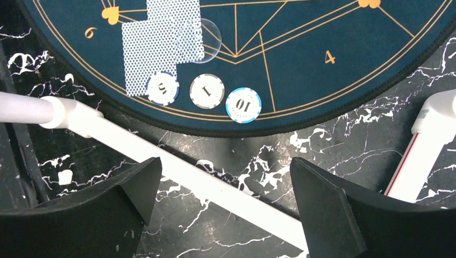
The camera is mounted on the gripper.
Question: Looking at the image, does the white pipe at x=24, y=109 sit to the right of the end effector?
A. Yes
B. No
Answer: B

